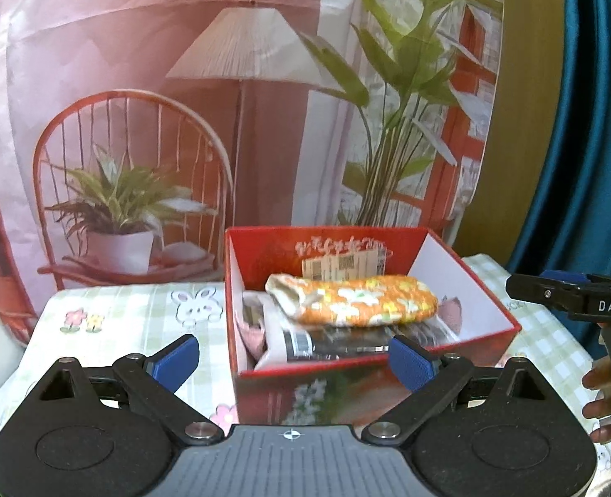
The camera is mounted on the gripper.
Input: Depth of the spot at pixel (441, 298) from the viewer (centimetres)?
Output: 40.1 centimetres
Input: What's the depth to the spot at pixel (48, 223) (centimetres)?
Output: 45.2 centimetres
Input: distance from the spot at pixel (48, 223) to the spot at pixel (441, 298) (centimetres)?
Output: 69.7 centimetres
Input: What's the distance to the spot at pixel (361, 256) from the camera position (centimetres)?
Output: 44.7 centimetres
